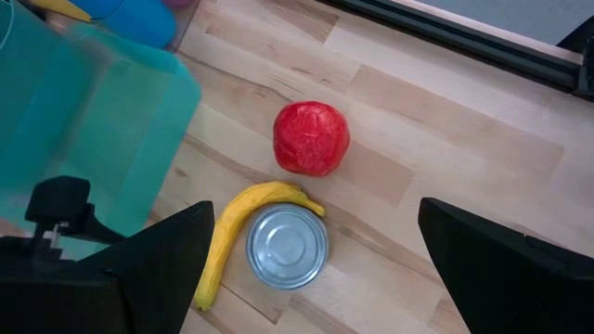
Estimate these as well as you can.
### Figure out whether pixel (96, 65) or pixel (174, 261) is nearer the camera.
pixel (174, 261)

### Of the two, pixel (67, 99) and pixel (554, 263), which is closest to the camera?
pixel (554, 263)

### Work out how far pixel (312, 145) is from the camera's viewpoint. (Unit: meters) Round it. Digits only.
0.28

### What's the distance to pixel (322, 190) from the camera position? (Unit: meters) Round it. Digits only.
0.34

### Not the pixel distance, the real one: how far is pixel (322, 190) from pixel (372, 99)? (Unit: meters) Round it. Digits only.
0.12

### distance from pixel (67, 99) to pixel (96, 65)? (Unit: meters) Round it. Digits only.
0.06

### What is the distance between the camera and pixel (372, 99)? (Unit: meters) Round it. Digits only.
0.35

### Compute the norm of the vector from pixel (312, 145) to pixel (174, 261). (Unit: meters) Round it. Digits only.
0.21

